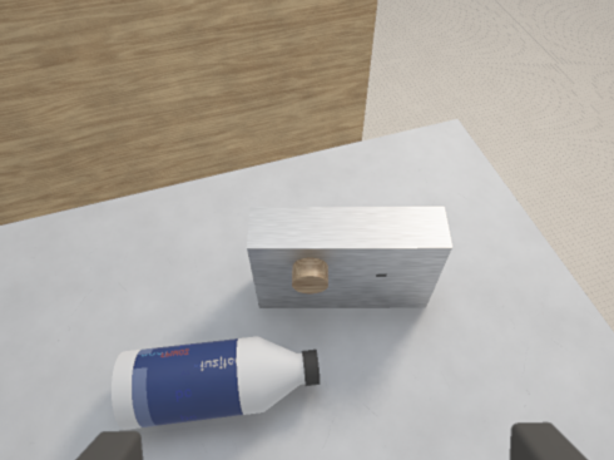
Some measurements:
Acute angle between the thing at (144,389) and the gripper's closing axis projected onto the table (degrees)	6°
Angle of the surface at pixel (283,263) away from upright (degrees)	0°
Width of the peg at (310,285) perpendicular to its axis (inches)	1.2 inches
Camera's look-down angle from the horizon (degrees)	54°
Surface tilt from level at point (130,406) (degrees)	45°
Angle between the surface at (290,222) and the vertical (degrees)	90°
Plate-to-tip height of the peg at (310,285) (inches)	0.7 inches
